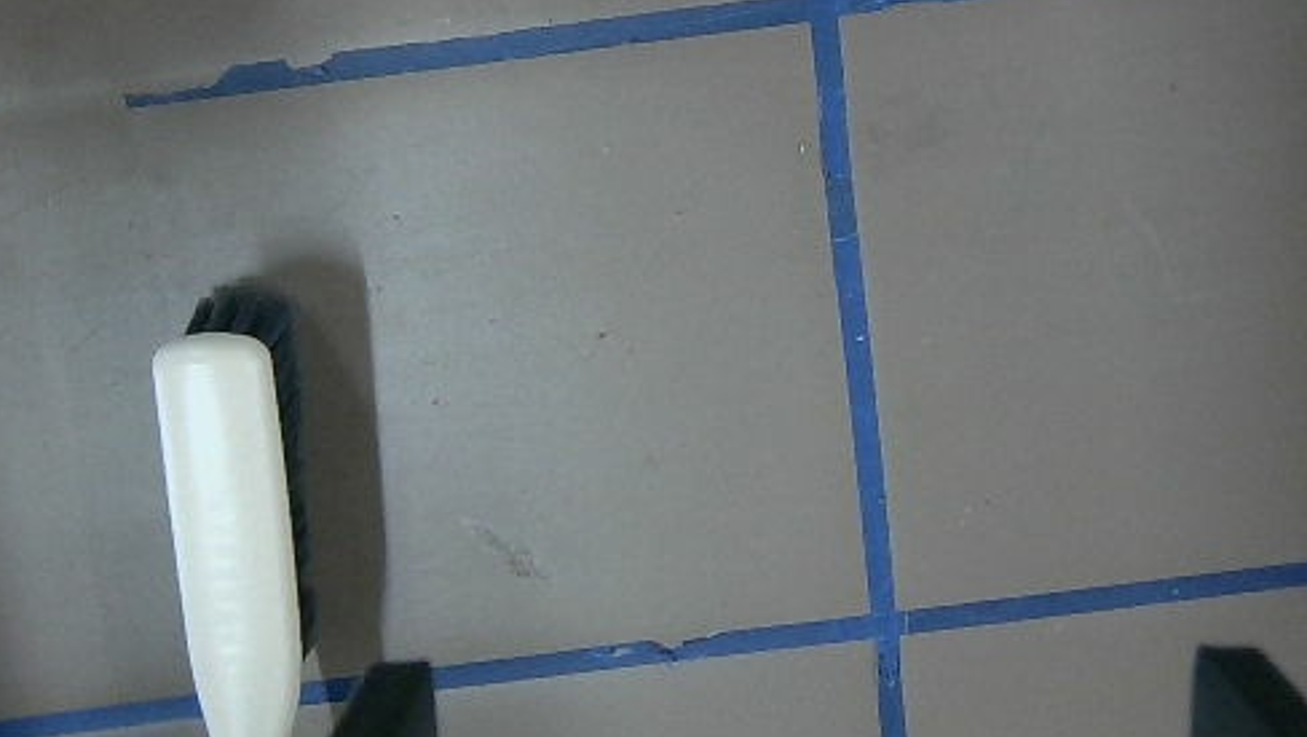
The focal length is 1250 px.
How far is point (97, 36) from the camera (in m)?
0.439
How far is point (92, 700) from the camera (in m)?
0.489
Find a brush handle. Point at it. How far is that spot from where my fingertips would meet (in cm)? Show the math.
Where the fingertips would meet: at (804, 682), depth ~ 16.0 cm
Brush handle: at (215, 395), depth ~ 40.5 cm
Ahead = object depth - fingertip depth = 40.5 - 16.0 = 24.5 cm
Right of the fingertips ~ -17.3 cm
Down from the fingertips ~ -0.5 cm
Total distance = sqrt(ahead**2 + right**2 + down**2) = sqrt(24.5**2 + (-17.3)**2 + (-0.5)**2) = 30.0 cm
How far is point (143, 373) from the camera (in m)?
0.463
